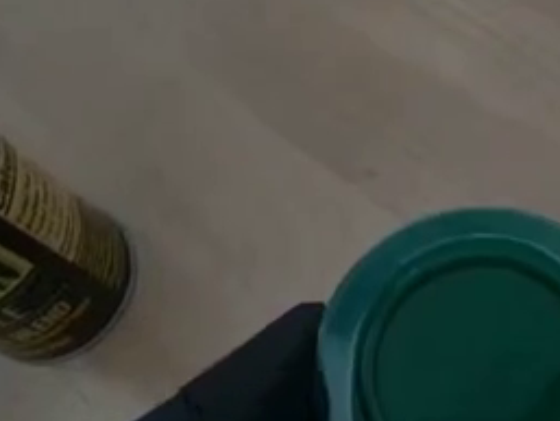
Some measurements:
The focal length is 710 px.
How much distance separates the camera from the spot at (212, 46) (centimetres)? 25.4 cm
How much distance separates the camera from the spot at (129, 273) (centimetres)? 22.3 cm
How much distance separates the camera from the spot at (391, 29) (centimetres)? 23.8 cm
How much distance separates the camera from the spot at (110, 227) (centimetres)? 22.0 cm
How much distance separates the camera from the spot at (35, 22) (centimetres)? 27.9 cm
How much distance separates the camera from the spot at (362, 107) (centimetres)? 22.9 cm
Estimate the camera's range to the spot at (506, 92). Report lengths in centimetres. 21.8 cm
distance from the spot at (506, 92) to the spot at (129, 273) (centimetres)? 12.9 cm
